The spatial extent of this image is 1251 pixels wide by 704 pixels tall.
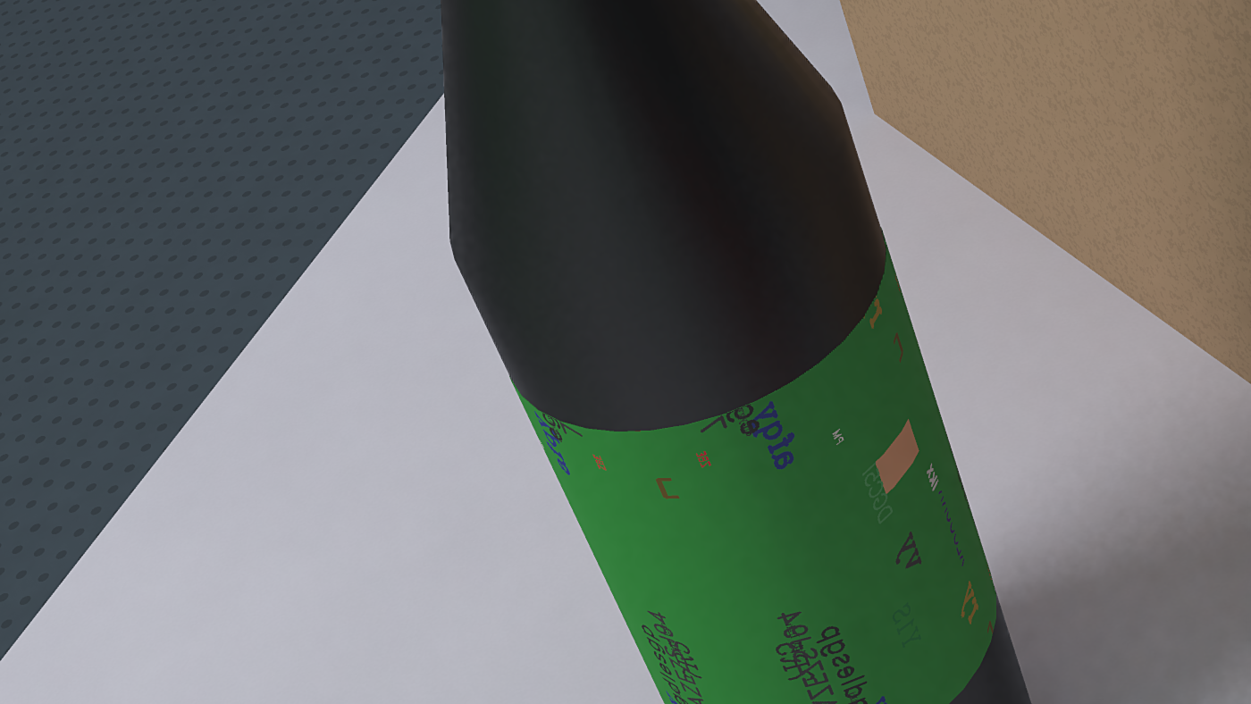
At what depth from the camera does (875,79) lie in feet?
1.76

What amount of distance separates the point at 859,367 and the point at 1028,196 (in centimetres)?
19.9

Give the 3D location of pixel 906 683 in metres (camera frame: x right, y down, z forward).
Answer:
(0.044, 0.052, 0.328)

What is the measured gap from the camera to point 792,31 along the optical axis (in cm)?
59.8

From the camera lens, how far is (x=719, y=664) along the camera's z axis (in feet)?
1.06

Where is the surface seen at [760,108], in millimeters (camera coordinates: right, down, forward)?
(18, -32, 278)

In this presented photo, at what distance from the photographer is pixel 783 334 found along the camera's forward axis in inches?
11.26

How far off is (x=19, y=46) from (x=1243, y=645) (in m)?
2.62

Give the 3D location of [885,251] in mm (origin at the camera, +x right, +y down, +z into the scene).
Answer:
(38, -15, 306)

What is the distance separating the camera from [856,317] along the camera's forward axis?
295 mm

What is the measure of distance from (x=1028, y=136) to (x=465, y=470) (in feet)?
0.49

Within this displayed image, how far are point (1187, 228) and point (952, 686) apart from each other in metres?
0.13

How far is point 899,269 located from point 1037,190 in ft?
0.13

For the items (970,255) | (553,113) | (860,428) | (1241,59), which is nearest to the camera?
(553,113)

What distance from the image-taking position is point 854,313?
11.59 inches

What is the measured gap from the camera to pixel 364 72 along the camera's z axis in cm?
239.4

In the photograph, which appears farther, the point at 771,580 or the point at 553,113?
the point at 771,580

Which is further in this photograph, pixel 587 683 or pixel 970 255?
pixel 970 255

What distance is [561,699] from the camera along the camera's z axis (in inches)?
16.63

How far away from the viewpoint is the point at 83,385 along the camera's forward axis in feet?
6.79

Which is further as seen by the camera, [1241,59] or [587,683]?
[587,683]

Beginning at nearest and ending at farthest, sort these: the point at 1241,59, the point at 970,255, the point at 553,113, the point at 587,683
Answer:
the point at 553,113
the point at 1241,59
the point at 587,683
the point at 970,255

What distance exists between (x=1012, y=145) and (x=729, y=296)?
21.4 centimetres
